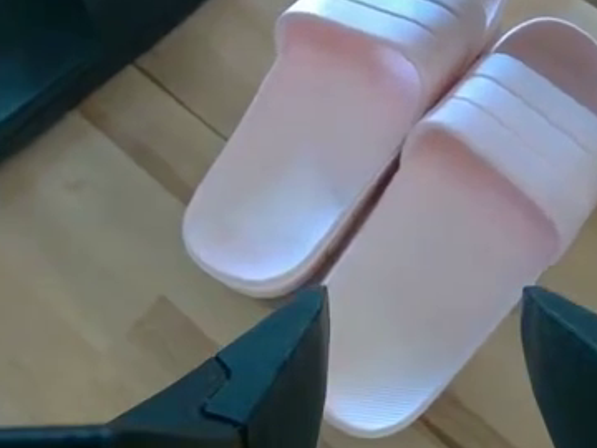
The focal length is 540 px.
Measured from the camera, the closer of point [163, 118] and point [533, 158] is point [533, 158].
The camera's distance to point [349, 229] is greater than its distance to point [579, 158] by 4.9 cm.
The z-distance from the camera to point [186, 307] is 30.9 cm.
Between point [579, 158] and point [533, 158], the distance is 2.6 cm.
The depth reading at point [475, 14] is 28.0 cm.
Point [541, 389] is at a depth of 9.1 cm.
